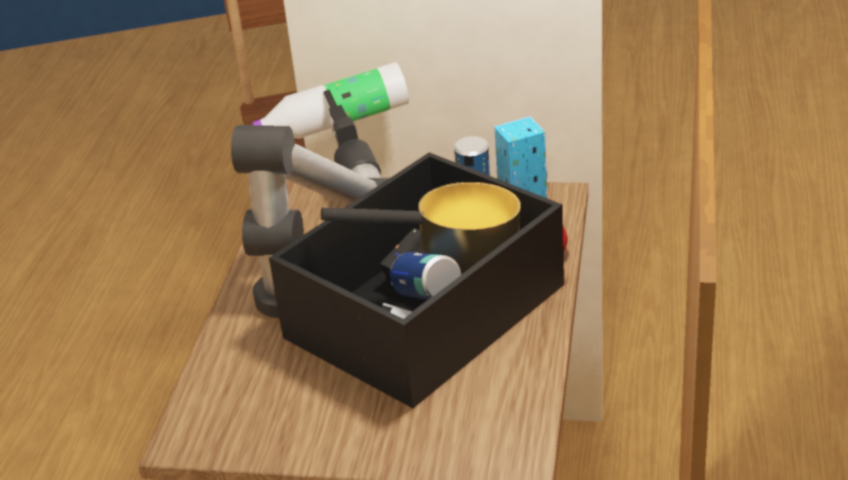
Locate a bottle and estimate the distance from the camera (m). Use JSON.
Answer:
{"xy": [345, 92], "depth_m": 2.704}

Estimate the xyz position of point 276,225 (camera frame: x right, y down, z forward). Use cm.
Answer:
(-24.8, -2.4, 228.9)

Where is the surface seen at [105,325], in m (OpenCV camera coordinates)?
(-0.901, 0.242, 3.852)

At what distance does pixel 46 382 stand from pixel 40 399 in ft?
0.224

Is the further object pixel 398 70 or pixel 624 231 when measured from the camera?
pixel 624 231

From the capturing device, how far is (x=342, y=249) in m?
2.351

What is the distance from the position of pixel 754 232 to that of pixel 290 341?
205.7cm

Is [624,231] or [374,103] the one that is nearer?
[374,103]

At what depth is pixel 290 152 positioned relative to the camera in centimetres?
226.3

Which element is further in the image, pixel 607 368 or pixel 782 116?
pixel 782 116

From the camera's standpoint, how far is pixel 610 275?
3862 millimetres

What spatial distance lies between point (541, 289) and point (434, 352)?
279mm

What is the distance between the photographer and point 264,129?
2.234 meters

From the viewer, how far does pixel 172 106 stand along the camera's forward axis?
16.028ft

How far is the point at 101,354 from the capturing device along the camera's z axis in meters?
3.746

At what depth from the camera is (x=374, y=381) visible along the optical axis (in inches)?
86.33

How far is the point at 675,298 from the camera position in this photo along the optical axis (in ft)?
12.314

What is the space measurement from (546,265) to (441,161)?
0.921 feet
